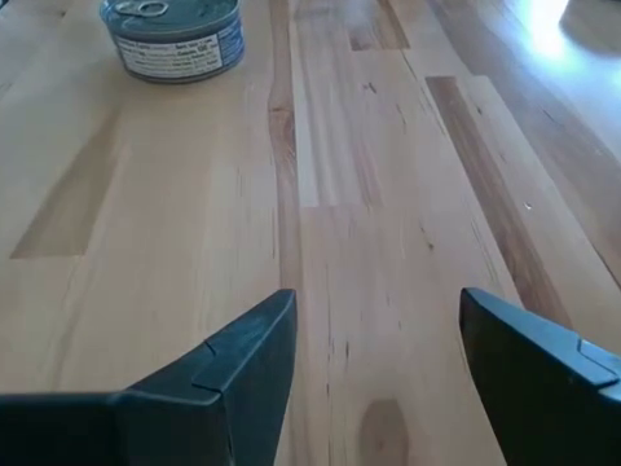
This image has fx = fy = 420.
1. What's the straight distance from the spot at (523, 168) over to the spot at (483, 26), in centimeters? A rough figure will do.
About 17 centimeters
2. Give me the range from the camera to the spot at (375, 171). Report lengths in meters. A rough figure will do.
About 0.22 meters
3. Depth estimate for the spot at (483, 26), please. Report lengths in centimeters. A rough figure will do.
About 32 centimeters
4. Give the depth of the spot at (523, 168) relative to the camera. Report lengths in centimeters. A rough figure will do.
About 22 centimeters
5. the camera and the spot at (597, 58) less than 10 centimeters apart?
No
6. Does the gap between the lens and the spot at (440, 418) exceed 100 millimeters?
Yes
